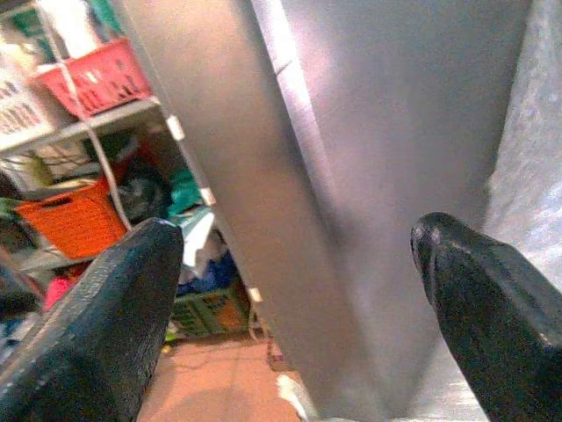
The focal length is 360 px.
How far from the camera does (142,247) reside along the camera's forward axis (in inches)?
3.01

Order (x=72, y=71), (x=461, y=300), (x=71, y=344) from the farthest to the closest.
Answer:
(x=72, y=71), (x=461, y=300), (x=71, y=344)

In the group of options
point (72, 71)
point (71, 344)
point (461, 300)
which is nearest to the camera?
point (71, 344)

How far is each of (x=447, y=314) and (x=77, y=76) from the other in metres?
0.93

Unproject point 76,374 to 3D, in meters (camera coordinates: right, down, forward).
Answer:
(-0.032, 0.026, 0.055)

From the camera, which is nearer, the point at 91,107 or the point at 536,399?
the point at 536,399

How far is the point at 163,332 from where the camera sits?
3.32 inches

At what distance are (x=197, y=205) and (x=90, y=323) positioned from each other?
0.92 metres

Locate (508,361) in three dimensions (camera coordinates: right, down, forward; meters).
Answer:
(0.041, 0.028, 0.063)

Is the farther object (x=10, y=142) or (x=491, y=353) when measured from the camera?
(x=10, y=142)

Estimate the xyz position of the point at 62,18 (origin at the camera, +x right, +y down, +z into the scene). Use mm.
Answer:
(-465, -405, 756)

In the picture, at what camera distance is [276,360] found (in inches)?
38.09

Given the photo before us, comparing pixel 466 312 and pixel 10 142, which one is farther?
pixel 10 142

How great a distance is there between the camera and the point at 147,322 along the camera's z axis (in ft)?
0.24

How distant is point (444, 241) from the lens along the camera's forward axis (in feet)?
0.27

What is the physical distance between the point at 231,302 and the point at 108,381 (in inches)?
38.44

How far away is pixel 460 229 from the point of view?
84 millimetres

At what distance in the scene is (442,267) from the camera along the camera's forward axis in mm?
84

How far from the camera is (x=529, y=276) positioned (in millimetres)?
66

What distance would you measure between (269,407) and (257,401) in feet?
0.13

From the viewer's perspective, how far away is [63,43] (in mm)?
802

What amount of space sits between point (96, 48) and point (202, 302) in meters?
0.69

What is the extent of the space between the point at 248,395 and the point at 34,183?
2.715 ft
